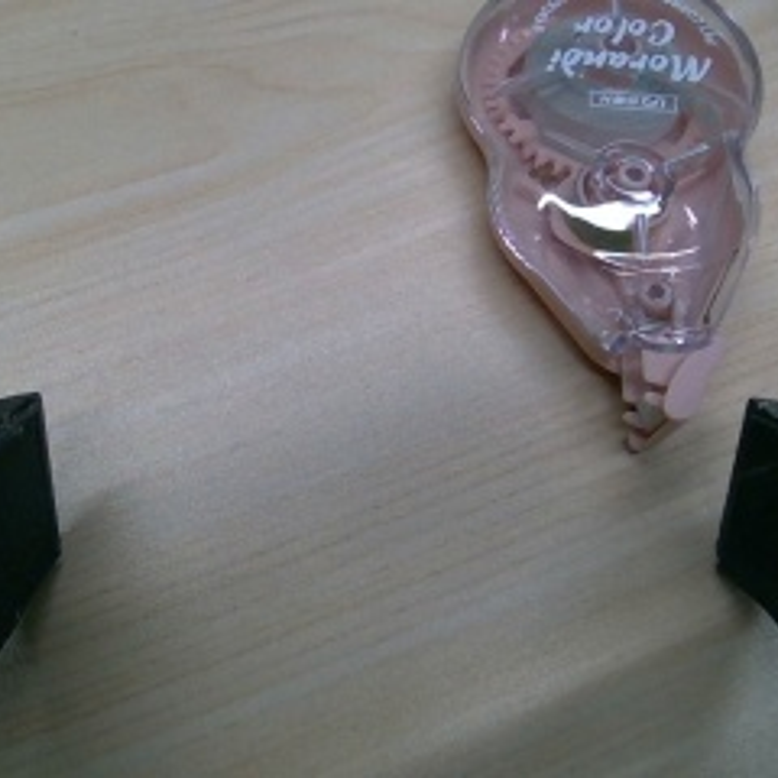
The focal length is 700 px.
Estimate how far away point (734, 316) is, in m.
0.12
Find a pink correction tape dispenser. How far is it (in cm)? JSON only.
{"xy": [614, 89], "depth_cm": 12.4}
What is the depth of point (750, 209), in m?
0.12
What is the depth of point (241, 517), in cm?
10.2
